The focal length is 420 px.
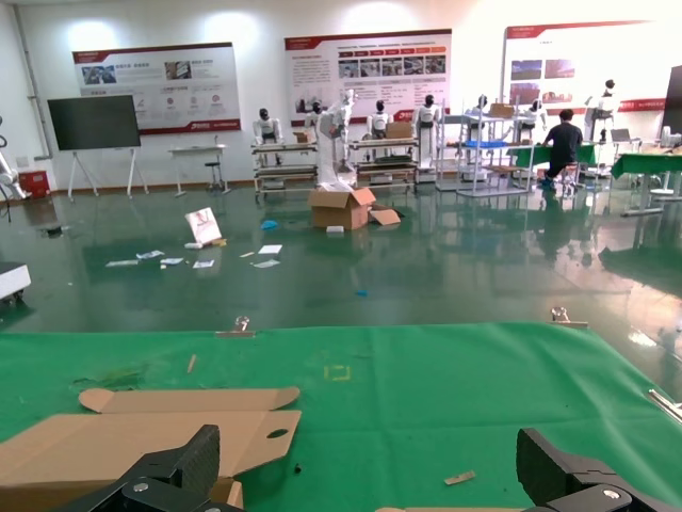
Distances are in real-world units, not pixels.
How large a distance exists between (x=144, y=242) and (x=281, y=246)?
146.8 cm

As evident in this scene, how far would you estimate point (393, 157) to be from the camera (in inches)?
270.33

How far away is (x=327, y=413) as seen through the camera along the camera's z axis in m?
0.540

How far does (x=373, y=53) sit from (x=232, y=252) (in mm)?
4470

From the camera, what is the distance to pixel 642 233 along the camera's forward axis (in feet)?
14.095

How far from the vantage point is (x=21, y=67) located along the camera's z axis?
639.7cm

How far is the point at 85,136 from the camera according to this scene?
6.853m

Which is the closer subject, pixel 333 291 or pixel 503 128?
pixel 333 291

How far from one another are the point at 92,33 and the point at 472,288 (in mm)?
6988

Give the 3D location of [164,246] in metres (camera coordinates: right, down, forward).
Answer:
(-1.806, -0.117, 4.209)

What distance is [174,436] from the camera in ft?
1.577

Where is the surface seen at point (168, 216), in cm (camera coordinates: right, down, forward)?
(-229.9, -56.1, 548.8)

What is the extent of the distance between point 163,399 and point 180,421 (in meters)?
0.074

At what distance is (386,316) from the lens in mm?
2726

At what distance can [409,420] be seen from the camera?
520mm

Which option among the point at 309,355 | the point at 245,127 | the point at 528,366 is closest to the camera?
the point at 528,366

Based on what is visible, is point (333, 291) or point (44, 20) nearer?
point (333, 291)

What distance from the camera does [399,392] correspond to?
580mm

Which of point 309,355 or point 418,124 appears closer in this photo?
point 309,355

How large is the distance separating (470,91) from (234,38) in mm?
3889

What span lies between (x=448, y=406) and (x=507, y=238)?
161.35 inches

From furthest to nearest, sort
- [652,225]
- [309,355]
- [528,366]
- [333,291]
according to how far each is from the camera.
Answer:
[652,225] > [333,291] > [309,355] > [528,366]

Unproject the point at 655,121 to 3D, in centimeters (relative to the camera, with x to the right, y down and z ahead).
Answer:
(481.2, -211.6, 635.3)
